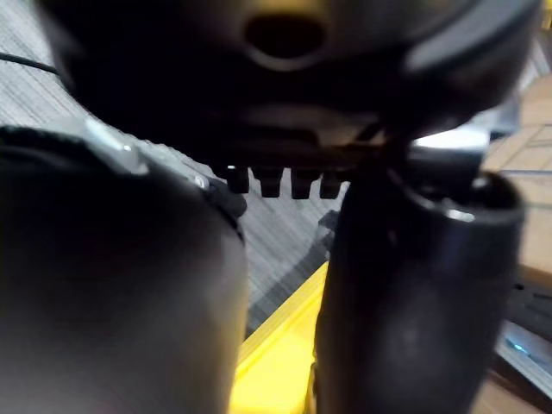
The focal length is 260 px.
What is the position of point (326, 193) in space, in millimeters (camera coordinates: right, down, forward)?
(18, -14, 123)

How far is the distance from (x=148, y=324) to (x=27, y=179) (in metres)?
0.049

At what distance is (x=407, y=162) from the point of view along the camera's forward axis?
51mm

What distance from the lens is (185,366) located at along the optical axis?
0.069 meters

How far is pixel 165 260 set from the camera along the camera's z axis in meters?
0.077

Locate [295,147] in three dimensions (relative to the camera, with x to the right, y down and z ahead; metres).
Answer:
(0.002, -0.019, 0.063)

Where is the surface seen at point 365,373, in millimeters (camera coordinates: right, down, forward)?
(17, 34, 59)

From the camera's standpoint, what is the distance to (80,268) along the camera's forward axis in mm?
62

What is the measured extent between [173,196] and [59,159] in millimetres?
36

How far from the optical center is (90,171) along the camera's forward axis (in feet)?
0.267

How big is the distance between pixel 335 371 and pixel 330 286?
0.022 m

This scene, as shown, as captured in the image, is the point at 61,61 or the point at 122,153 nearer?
the point at 61,61

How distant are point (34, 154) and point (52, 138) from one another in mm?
17

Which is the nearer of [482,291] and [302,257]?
[482,291]

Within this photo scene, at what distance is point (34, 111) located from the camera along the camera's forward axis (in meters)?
0.616

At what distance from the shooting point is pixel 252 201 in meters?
0.709

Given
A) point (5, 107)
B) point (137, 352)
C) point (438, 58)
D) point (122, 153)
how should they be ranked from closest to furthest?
point (438, 58) < point (137, 352) < point (122, 153) < point (5, 107)

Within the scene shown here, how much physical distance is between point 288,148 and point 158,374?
2.55 inches

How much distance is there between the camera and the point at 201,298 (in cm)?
6.7

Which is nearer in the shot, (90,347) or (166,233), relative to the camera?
(90,347)

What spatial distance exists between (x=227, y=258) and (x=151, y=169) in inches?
1.68

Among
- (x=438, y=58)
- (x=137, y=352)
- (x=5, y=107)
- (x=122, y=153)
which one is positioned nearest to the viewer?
(x=438, y=58)

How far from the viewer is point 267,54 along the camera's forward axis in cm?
4.1
